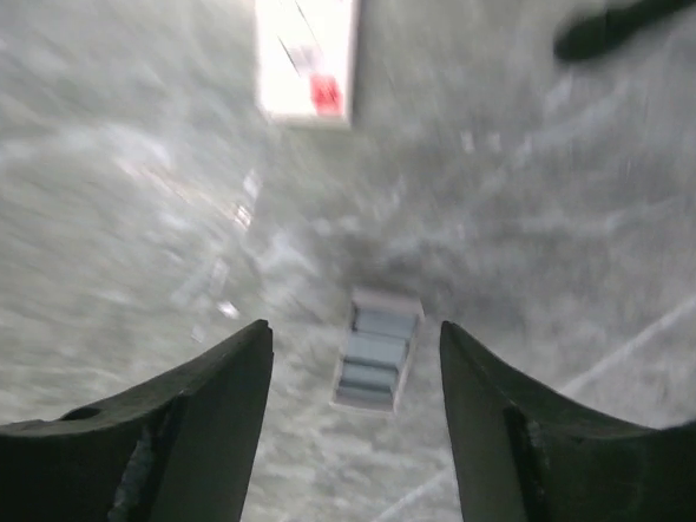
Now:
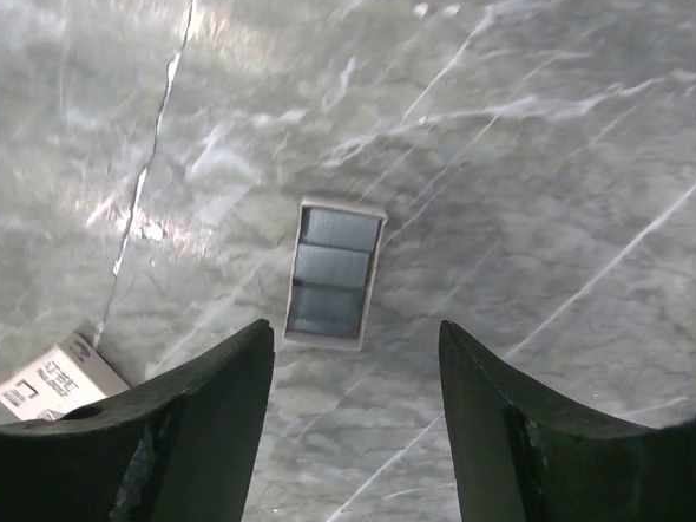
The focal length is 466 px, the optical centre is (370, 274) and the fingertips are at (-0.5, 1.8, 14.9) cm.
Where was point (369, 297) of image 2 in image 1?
[405, 372]
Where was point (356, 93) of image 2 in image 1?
[404, 206]
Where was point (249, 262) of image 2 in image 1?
[304, 335]
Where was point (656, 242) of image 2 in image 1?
[665, 337]
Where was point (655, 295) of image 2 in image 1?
[660, 379]
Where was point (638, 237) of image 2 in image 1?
[648, 331]
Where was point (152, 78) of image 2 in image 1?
[233, 189]
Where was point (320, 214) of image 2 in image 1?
[367, 309]
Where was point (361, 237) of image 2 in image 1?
[401, 327]
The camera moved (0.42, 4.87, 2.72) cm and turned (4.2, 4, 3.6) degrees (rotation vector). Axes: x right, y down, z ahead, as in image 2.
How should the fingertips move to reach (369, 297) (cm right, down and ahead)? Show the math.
Same point in image 1: (405, 372)
Lens distortion: small
With the camera's turn undone = (405, 372) rotated by (-4.2, -4, -3.6) degrees = (380, 406)
Parallax in y = 406 − 297 = 109 px
Pixels from centre = 406 − 274 = 132 px
Depth = (focal length × move down − pixels from centre × move ahead) ÷ parallax = (466 × 4.87 − 132 × 2.72) ÷ 109 = (2269.42 − 359.04) ÷ 109 = 1910.38 ÷ 109 = 17.5 cm
Right of the camera = (x − centre x) × depth ÷ focal length = (369 − 370) × 17.5 ÷ 466 = 0.0 cm
Down from the camera = (y − centre y) × depth ÷ focal length = (297 − 274) × 17.5 ÷ 466 = 0.9 cm
From the fingertips = (right, down, depth) − fingertips = (0.0, 0.9, 17.5) − (-0.5, 1.8, 14.9) = (0.5, -0.9, 2.6) cm
Would closing now pinch that exact spot? no
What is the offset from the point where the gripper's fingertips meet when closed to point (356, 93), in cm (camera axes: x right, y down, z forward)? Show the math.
Same point in image 1: (404, 206)
Lens distortion: small
With the camera's turn undone = (404, 206) rotated by (-4.2, -4, -3.6) degrees = (368, 240)
Parallax in y = 240 − 93 = 147 px
Pixels from centre = 240 − 274 = -34 px
Depth = (focal length × move down − pixels from centre × move ahead) ÷ parallax = (466 × 4.87 − (-34) × 2.72) ÷ 147 = (2269.42 − (-92.48)) ÷ 147 = 2361.9 ÷ 147 = 16.1 cm
Right of the camera = (x − centre x) × depth ÷ focal length = (356 − 370) × 16.1 ÷ 466 = -0.5 cm
Down from the camera = (y − centre y) × depth ÷ focal length = (93 − 274) × 16.1 ÷ 466 = -6.3 cm
From the fingertips = (right, down, depth) − fingertips = (-0.5, -6.3, 16.1) − (-0.5, 1.8, 14.9) = (0.0, -8.1, 1.2) cm
Would closing now pinch that exact spot? no
